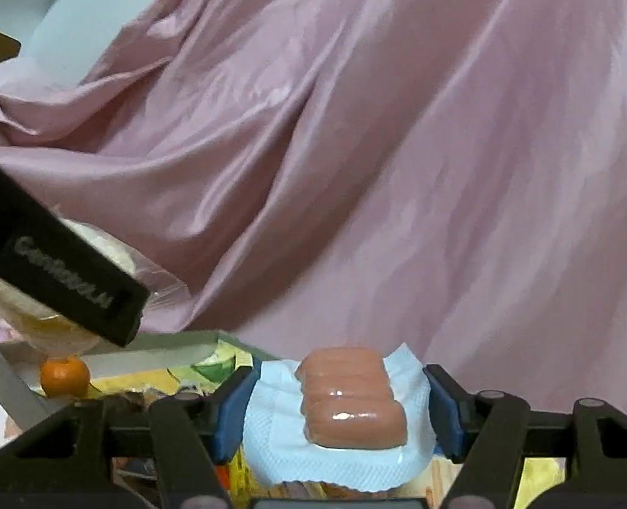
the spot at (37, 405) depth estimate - 196 mm
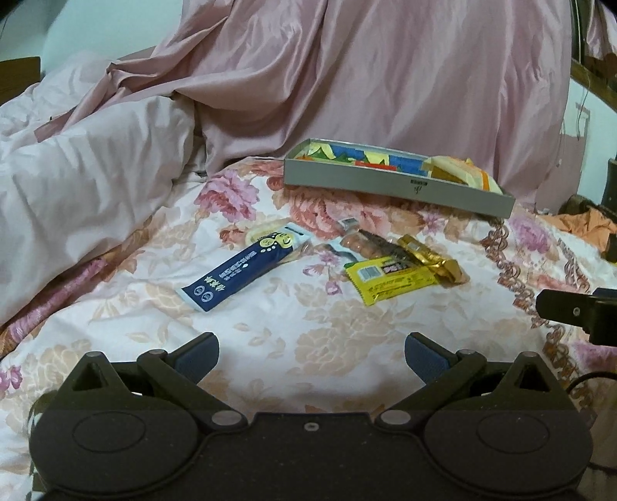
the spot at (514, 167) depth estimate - 634 mm
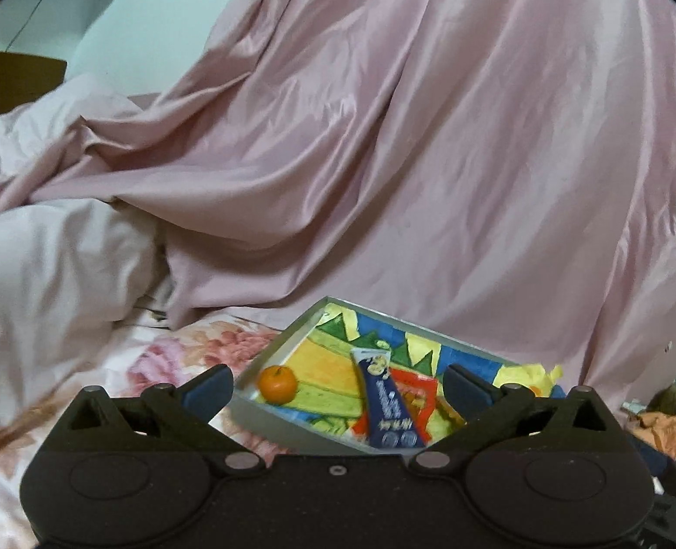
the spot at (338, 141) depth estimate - 418 mm
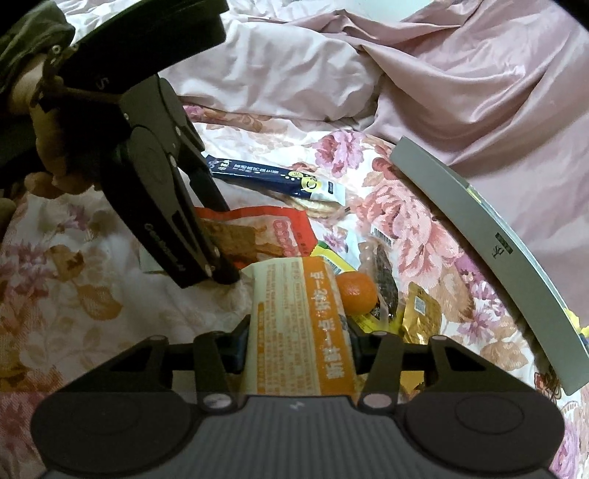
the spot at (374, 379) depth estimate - 65 mm
